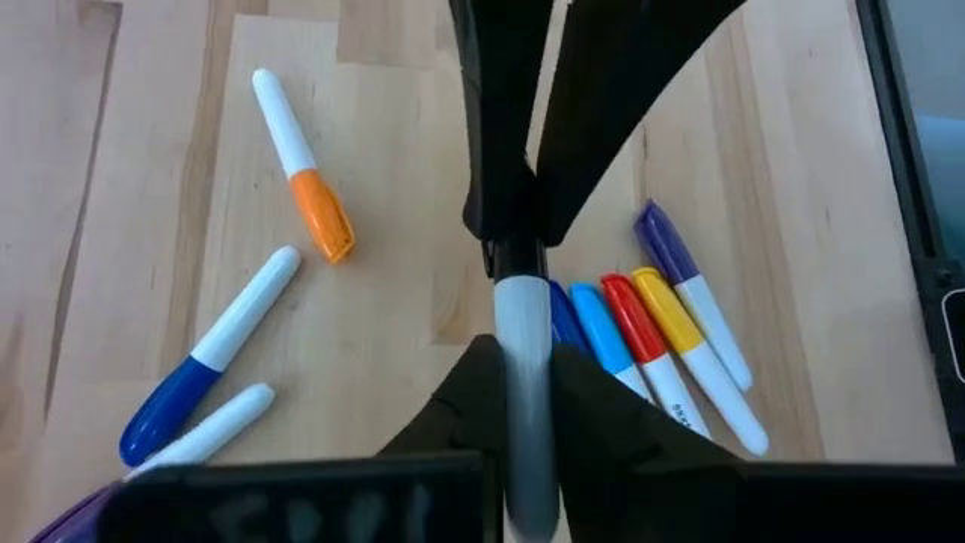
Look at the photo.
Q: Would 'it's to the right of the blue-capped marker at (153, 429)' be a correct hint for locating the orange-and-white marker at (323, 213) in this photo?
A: yes
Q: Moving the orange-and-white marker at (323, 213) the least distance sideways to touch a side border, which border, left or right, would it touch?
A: left
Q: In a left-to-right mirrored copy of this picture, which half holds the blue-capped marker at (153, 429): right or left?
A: right
